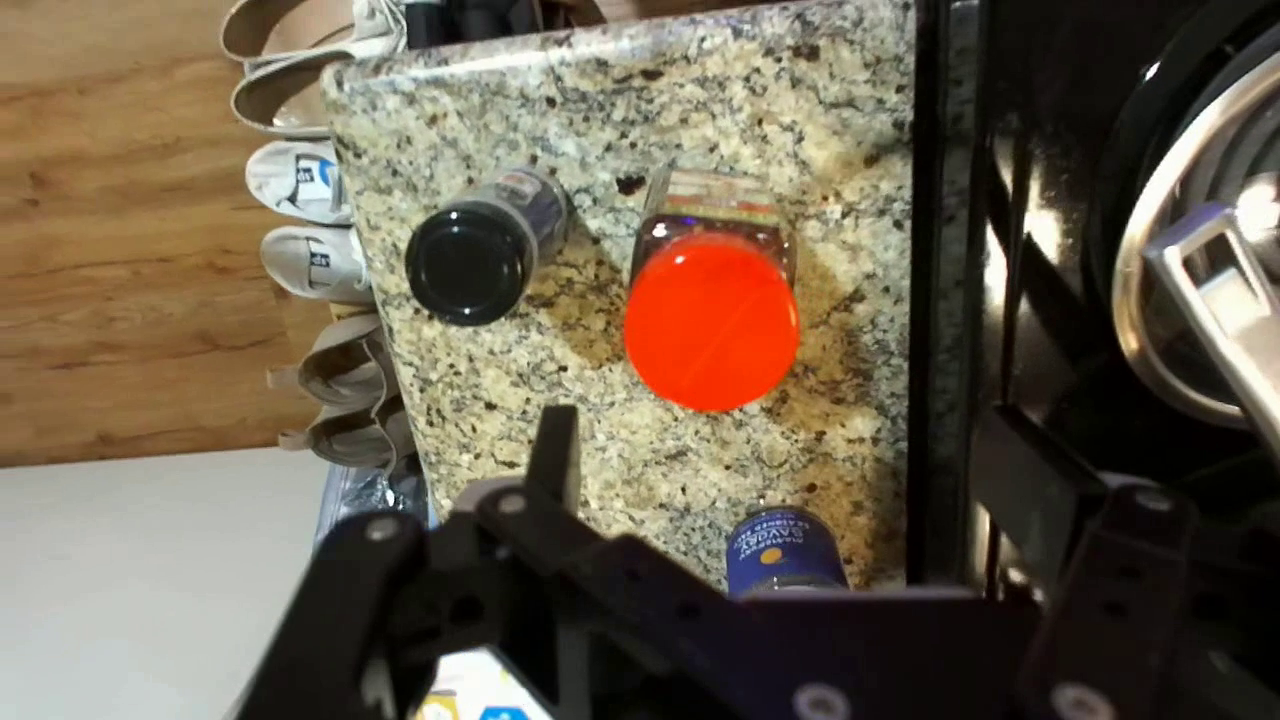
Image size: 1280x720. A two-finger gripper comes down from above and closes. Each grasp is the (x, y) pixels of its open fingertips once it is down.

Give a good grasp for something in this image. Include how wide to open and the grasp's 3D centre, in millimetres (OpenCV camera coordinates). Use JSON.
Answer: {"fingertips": [[422, 188], [544, 309]], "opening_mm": 66, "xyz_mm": [-63, -44, 291]}

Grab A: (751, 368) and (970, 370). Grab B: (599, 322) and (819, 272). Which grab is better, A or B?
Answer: B

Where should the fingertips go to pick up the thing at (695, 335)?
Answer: [[598, 296], [816, 310]]

